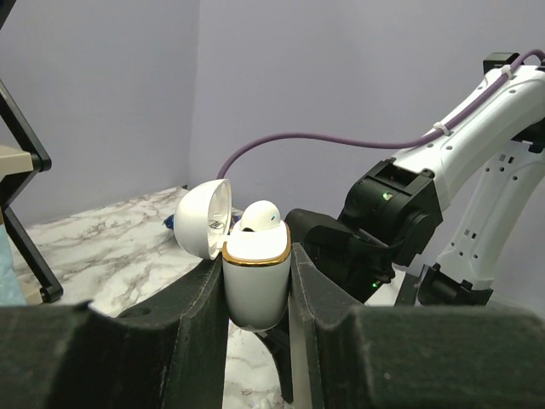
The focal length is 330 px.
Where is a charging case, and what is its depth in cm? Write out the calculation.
Location: (256, 257)
Edge pixels: (198, 184), (284, 309)
Size in pixels = √((284 − 198)² + (309 − 184)²) = 152 px
True size ≈ 5.2 cm
Distance from the camera = focal length × true size / size in pixels = 330 × 5.2 / 152 = 11.3 cm
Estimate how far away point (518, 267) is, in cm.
69.4
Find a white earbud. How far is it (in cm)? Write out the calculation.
Location: (261, 215)
Edge pixels: (242, 216), (279, 216)
Size in pixels = 279 − 242 = 37 px
True size ≈ 1.5 cm
Distance from the camera = focal length × true size / size in pixels = 330 × 1.5 / 37 = 13.4 cm
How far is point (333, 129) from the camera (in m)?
0.810
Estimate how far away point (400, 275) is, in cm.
75.8
